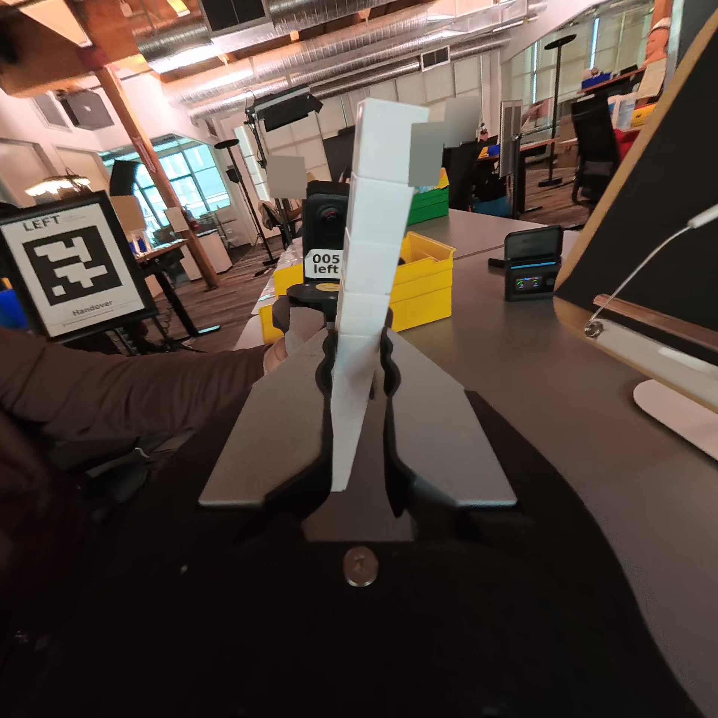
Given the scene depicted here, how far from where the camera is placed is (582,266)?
0.792 feet

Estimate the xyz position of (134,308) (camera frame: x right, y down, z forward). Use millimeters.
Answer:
(-532, -119, 715)

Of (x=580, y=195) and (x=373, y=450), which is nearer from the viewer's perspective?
(x=373, y=450)

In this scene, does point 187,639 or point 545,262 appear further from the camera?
point 545,262

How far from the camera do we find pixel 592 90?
13.309 feet

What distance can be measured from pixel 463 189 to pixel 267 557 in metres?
2.358

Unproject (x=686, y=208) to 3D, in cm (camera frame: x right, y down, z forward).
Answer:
(19.7, -9.0, 18.1)

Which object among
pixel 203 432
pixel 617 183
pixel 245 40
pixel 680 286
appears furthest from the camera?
pixel 245 40

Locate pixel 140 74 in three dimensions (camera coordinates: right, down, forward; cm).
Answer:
(-332.2, -433.0, 458.6)

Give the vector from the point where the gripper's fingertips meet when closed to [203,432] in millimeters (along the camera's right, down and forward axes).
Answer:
(-40, 33, -74)

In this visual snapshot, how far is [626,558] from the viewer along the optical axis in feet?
0.562

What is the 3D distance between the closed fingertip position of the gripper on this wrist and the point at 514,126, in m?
1.903

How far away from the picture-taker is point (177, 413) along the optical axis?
0.374 metres

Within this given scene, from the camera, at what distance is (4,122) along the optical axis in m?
3.698

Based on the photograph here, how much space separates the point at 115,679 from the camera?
0.038m

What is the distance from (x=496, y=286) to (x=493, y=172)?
15.541 ft

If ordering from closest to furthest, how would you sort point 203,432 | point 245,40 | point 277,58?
point 203,432 → point 245,40 → point 277,58

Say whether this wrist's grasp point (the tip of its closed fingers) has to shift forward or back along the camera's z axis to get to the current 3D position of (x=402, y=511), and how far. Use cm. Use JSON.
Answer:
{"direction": "forward", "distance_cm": 6.6}

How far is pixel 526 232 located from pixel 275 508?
0.520m

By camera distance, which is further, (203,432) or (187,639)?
(203,432)

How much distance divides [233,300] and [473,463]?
4367 millimetres

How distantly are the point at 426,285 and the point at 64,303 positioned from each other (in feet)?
2.644

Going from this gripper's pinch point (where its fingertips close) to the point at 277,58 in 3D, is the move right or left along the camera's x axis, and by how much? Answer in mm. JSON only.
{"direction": "left", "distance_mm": 1307}

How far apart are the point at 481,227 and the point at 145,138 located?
5.385m

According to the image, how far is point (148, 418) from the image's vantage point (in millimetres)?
384

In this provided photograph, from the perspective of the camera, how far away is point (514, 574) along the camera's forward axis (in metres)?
0.049

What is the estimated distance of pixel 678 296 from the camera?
0.581 ft
